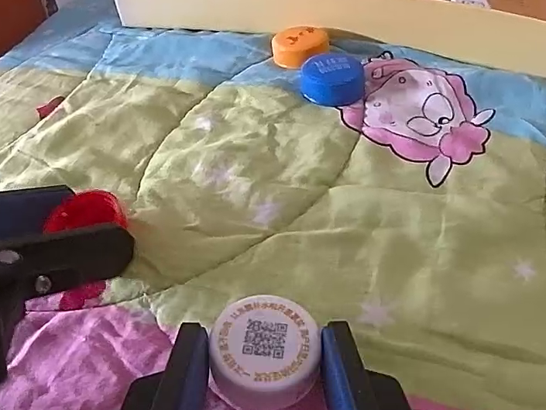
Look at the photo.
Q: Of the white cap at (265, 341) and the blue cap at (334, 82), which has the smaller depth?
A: The white cap.
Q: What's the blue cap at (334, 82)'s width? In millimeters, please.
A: 29 millimeters.
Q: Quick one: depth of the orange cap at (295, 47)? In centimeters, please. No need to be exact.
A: 23 centimeters.
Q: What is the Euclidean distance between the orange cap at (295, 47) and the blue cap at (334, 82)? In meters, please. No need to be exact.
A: 0.04 meters.
